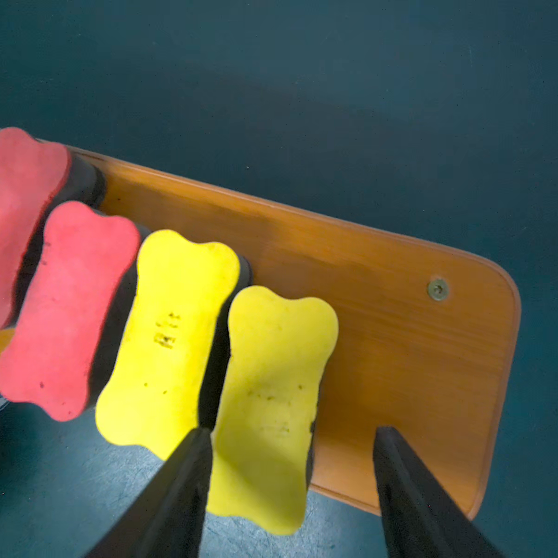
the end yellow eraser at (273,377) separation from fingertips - 22 mm
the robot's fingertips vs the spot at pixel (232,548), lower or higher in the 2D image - higher
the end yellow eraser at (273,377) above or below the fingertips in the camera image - above
